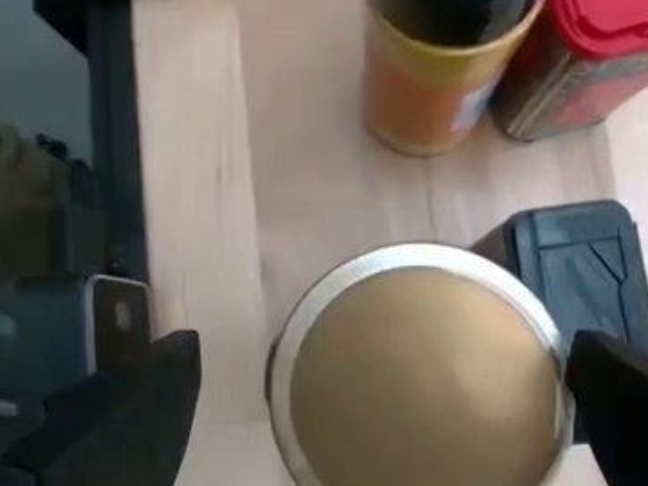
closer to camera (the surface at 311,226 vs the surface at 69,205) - the surface at 69,205
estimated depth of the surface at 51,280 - 18.3 centimeters
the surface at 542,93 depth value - 18.3 centimeters
